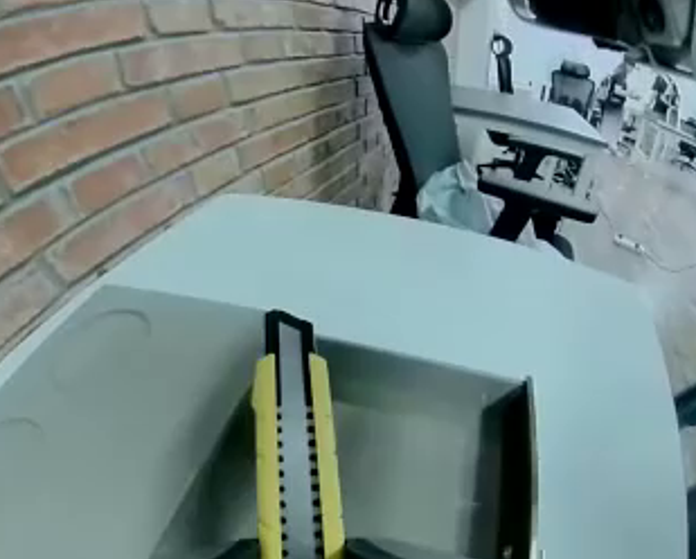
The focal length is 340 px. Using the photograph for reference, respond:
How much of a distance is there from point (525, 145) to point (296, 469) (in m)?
1.208

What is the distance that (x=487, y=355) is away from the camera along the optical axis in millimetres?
256

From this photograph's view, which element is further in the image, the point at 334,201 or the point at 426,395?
the point at 334,201

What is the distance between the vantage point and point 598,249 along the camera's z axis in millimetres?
1708

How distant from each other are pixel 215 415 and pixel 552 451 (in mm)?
211

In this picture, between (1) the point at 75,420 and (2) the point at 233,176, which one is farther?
(2) the point at 233,176

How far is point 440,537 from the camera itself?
142mm

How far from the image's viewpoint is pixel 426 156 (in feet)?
2.872

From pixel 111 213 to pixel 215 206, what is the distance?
0.159m

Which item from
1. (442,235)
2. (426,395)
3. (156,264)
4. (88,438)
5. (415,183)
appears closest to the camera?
(88,438)

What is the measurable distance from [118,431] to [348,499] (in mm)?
132

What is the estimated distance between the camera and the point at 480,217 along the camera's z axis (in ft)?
2.579

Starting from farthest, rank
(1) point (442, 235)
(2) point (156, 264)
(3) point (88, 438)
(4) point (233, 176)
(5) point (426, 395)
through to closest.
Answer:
(4) point (233, 176) > (1) point (442, 235) > (2) point (156, 264) > (5) point (426, 395) > (3) point (88, 438)

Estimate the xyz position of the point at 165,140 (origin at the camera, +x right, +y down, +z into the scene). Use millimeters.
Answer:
(-231, -195, 417)

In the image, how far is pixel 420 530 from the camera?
14.5cm

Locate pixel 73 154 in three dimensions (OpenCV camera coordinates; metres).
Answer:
(-0.282, -0.153, 0.301)

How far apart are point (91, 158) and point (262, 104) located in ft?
1.120

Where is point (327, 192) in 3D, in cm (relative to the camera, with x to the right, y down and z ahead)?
(-4.9, -22.5, 90.3)

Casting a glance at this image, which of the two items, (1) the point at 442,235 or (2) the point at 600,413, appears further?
(1) the point at 442,235

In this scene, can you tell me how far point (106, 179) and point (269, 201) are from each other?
22.0cm

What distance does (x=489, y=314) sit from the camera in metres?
0.296

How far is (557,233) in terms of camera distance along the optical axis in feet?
3.428

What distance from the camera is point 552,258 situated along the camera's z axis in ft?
1.273
